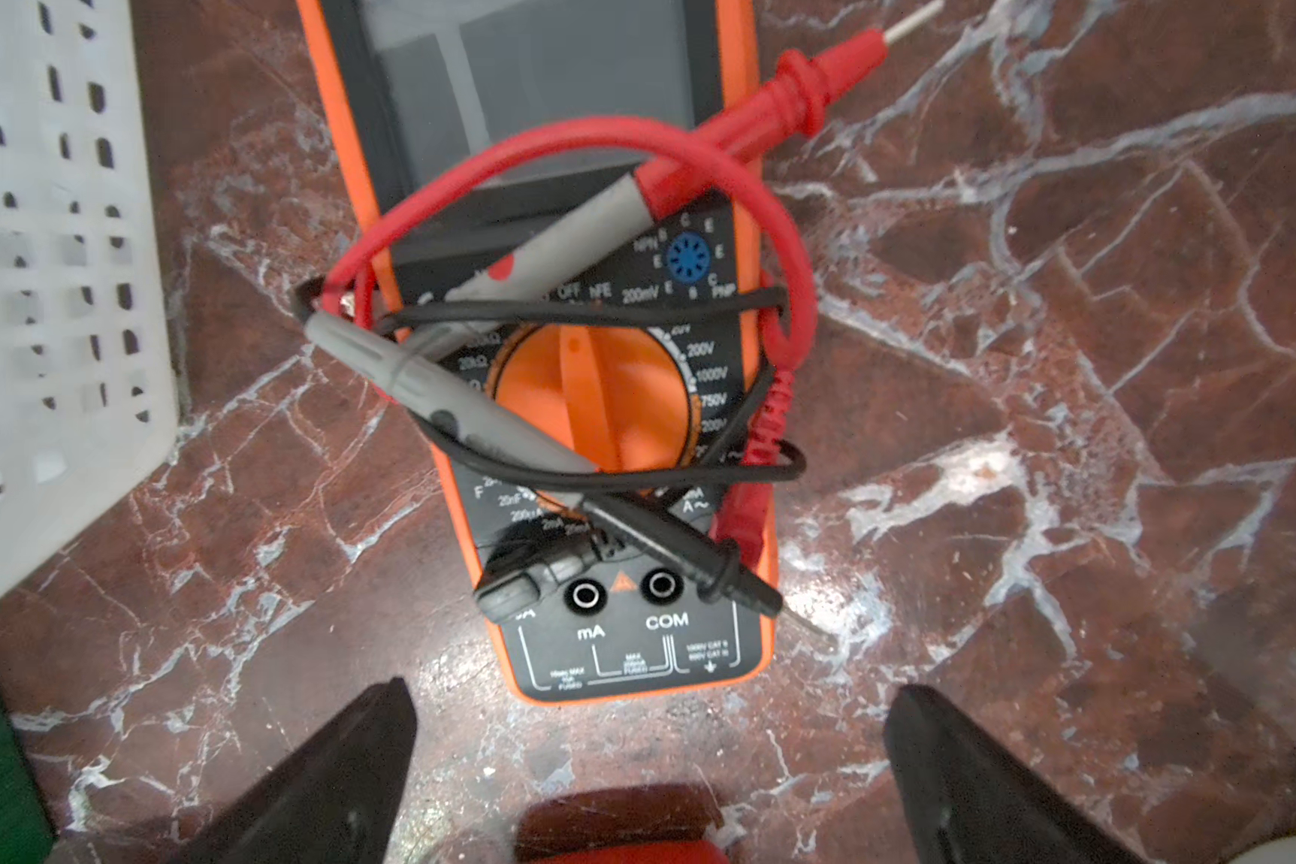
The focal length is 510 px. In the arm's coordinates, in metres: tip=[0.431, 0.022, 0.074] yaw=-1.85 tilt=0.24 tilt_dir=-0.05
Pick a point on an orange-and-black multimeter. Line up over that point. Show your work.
Orange-and-black multimeter: at (460, 54)
Going straight down, the gripper lands at: (655, 600)
Error right in the image ≈ -0.035 m
Error up in the image ≈ 0.108 m
Image right, in the arm's axes = (cos(yaw), sin(yaw)) = (cos(-1.85), sin(-1.85)) = (-0.276, -0.961)
Image up, in the arm's axes = (-sin(yaw), cos(yaw)) = (0.961, -0.276)
Move = error right × image right + error up × image up = -0.035 × (-0.276, -0.961) + 0.108 × (0.961, -0.276) = (0.113, 0.004) m
New position = tip + move = (0.431, 0.022) + (0.113, 0.004) = (0.544, 0.026) m
Length of the move = √(0.113² + 0.004²) = 0.113 m
Lined up to begin with (within 0.02 m)? 0.113 ≥ 0.02, so no
